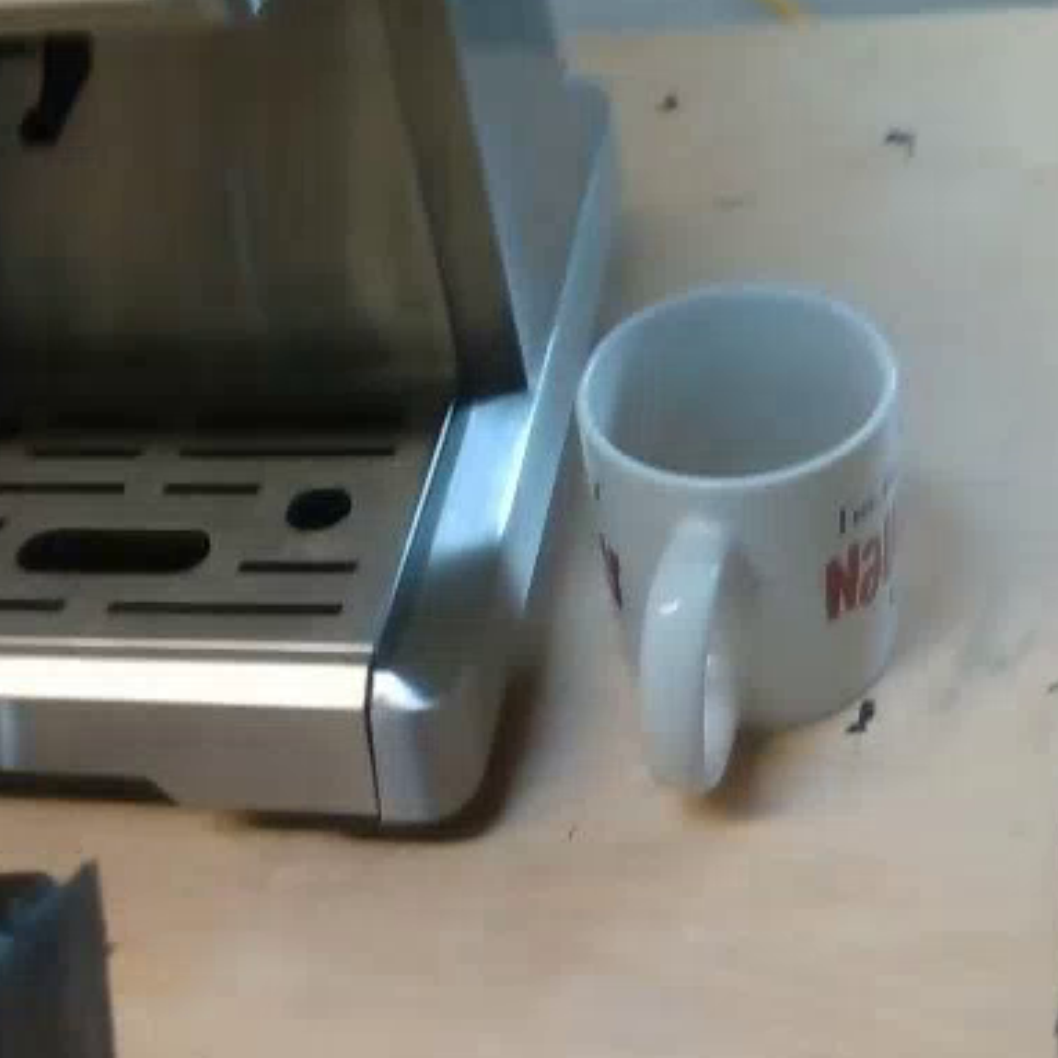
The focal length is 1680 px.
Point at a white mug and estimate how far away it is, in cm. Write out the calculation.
Position in the image: (738, 404)
Edge pixels: (718, 289), (795, 722)
Span in the image = √((795 − 718)² + (722 − 289)²) = 440 px
Physical span ≈ 12.0 cm
Distance from the camera = focal length × physical span / span in the image = 1680 × 12.0 / 440 = 45.8 cm
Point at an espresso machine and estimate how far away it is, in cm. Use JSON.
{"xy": [125, 241], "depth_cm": 49.1}
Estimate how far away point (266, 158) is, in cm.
46.3
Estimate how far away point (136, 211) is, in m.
0.483
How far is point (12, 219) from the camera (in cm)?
49.2
